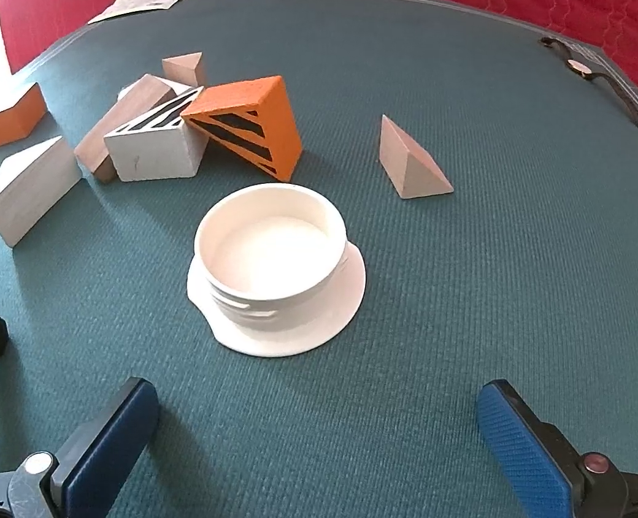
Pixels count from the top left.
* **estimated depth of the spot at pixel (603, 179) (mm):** 185
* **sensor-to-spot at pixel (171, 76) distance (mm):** 205
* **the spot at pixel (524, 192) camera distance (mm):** 171
